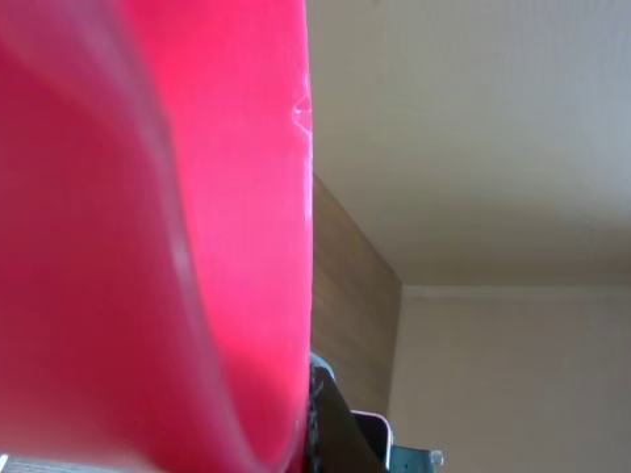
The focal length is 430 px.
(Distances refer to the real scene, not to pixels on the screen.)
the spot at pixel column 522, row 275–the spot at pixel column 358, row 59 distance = 59.6 centimeters
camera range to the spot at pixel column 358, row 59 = 48.3 centimeters
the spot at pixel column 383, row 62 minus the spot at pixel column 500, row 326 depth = -39.9 centimeters
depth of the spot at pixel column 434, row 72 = 47.9 centimeters
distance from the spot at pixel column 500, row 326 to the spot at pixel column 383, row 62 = 62.8 centimeters
